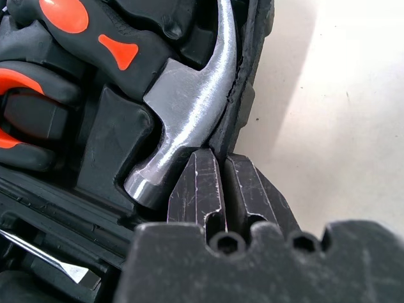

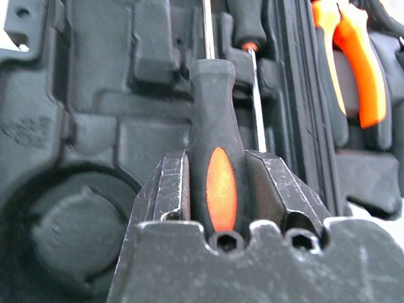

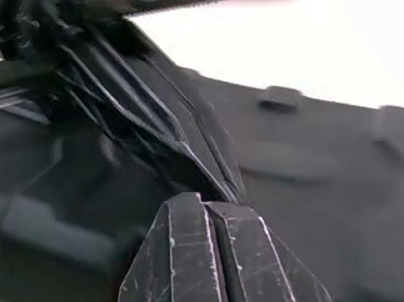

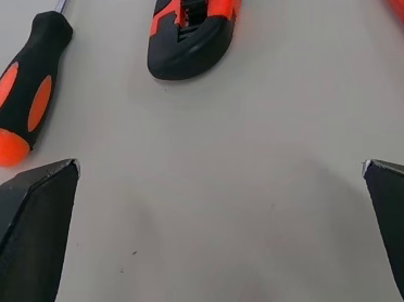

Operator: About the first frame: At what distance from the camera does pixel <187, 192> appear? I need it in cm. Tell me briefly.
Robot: The depth is 6.6 cm.
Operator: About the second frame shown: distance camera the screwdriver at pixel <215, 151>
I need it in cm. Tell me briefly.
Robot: 8.7 cm, roughly.
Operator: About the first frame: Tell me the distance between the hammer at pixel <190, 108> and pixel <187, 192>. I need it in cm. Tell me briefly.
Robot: Approximately 3.8 cm.
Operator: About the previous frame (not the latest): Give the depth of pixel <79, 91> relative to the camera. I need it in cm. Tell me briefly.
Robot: Around 17.3 cm.
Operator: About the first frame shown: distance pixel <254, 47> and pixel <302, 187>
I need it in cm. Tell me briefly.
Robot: That's roughly 6.8 cm.
